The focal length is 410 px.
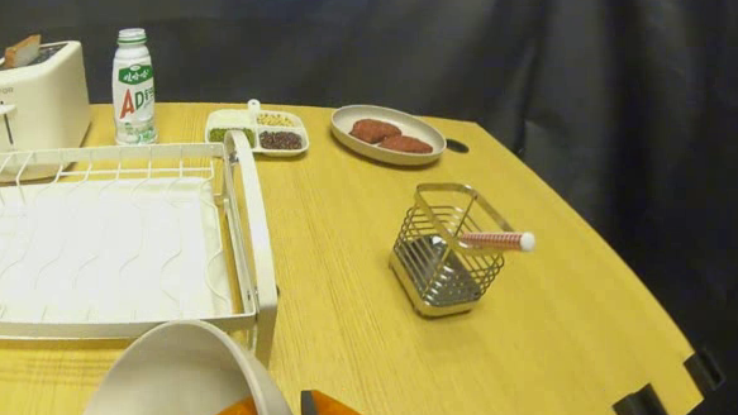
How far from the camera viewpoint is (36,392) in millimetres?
181

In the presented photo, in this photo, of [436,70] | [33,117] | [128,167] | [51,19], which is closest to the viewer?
[33,117]

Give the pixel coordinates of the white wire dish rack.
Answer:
(42, 252)

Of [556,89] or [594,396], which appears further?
[556,89]

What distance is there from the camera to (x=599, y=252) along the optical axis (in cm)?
51.1

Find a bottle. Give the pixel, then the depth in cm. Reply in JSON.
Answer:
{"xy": [133, 90], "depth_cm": 44.1}

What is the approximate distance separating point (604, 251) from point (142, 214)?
0.586m

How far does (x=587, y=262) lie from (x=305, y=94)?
2.410 feet

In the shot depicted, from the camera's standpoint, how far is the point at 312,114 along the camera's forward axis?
0.737 m

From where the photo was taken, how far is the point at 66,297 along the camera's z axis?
0.264 metres

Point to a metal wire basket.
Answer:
(444,254)

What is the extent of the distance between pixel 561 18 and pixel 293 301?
116.1 centimetres

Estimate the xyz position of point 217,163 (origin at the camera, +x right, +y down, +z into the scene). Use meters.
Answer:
(-0.183, -0.064, 0.480)

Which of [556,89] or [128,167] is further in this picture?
[556,89]

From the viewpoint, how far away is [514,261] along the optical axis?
45.6cm

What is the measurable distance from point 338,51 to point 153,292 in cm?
80.1

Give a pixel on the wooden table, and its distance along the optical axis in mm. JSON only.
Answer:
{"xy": [547, 359], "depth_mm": 329}

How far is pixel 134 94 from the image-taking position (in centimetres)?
44.6

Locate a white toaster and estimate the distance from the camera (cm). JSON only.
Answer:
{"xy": [28, 98], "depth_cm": 33.3}

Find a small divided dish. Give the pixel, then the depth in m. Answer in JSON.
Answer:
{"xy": [263, 133], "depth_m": 0.606}

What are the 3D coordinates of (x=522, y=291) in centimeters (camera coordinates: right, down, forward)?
(16.5, 9.7, 41.0)

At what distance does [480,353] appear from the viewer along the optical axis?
0.325 m

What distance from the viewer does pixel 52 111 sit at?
0.368 m
